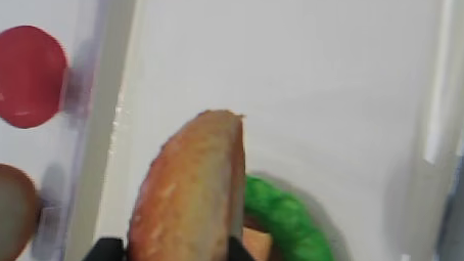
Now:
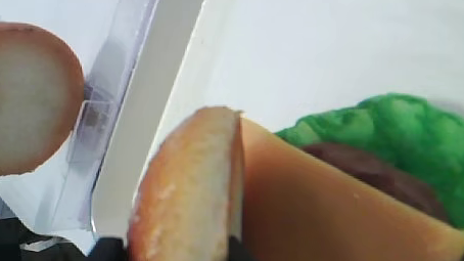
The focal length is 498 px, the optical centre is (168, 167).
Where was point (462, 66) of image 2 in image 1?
[260, 152]
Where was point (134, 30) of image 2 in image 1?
[70, 155]
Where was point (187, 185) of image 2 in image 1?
moved
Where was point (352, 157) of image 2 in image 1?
hidden
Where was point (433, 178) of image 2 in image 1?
[254, 212]
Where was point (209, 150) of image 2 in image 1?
moved
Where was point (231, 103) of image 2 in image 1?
hidden
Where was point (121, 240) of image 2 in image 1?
on the gripper
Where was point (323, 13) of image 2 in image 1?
hidden
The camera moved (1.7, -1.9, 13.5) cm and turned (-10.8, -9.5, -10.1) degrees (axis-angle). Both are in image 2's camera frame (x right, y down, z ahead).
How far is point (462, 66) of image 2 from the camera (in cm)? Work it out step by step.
Same point in image 1: (260, 152)
Lens distortion: small
Corrected for the turn = (260, 152) rotated by (10.8, 9.5, 10.1) degrees = (362, 79)
Disparity in x = 362 - 462 = -100 px
Pixels from centre = 362 - 168 = 194 px
Depth = (focal length · move right - pixels from centre · move ahead) / disparity = (498 · 1.7 - 194 · 13.5) / (-100) = (846.6 - 2619) / (-100) = -1772.4 / (-100) = 17.7 cm
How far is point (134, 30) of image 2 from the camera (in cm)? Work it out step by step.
Same point in image 1: (70, 155)
Lens distortion: small
Corrected for the turn = (70, 155) rotated by (10.8, 9.5, 10.1) degrees = (164, 51)
Disparity in x = 164 - 134 = 30 px
Pixels from centre = 164 - 168 = -4 px
Depth = (focal length · move right - pixels from centre · move ahead) / disparity = (498 · 1.7 - (-4) · 13.5) / 30 = (846.6 - (-54)) / 30 = 900.6 / 30 = 30.0 cm
